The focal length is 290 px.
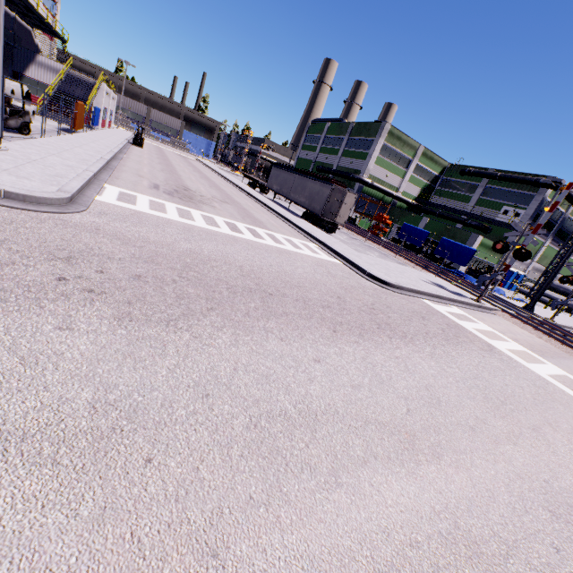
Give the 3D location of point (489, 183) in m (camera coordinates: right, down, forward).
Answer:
(30.70, -15.52, 43.38)

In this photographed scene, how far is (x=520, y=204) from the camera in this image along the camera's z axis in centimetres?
3944

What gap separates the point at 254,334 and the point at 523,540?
434cm

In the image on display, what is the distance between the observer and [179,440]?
287cm

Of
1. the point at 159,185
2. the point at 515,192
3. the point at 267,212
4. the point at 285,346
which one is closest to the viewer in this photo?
the point at 285,346

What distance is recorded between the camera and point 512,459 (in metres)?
4.63

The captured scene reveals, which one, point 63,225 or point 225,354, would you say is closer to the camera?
point 225,354

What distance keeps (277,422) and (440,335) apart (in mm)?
7785

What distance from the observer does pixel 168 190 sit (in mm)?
15336

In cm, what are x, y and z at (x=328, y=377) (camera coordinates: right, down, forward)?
(70, 154, 484)

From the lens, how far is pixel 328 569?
2.34 meters

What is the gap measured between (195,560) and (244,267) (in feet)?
22.5

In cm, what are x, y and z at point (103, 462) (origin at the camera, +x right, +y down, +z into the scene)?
(-157, 151, 245)

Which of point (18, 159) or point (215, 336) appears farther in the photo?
point (18, 159)

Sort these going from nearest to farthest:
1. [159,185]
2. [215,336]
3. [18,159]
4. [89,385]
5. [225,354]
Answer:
[89,385]
[225,354]
[215,336]
[18,159]
[159,185]

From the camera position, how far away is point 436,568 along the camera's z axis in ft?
8.74

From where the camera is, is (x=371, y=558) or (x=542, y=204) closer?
(x=371, y=558)

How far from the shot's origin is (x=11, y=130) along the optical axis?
45.4 ft

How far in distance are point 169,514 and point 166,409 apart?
3.44ft

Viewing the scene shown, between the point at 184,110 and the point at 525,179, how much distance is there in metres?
80.8

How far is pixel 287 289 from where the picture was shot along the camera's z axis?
8.04 m

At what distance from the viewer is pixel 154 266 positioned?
20.6 feet

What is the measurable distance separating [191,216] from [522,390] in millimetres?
12371
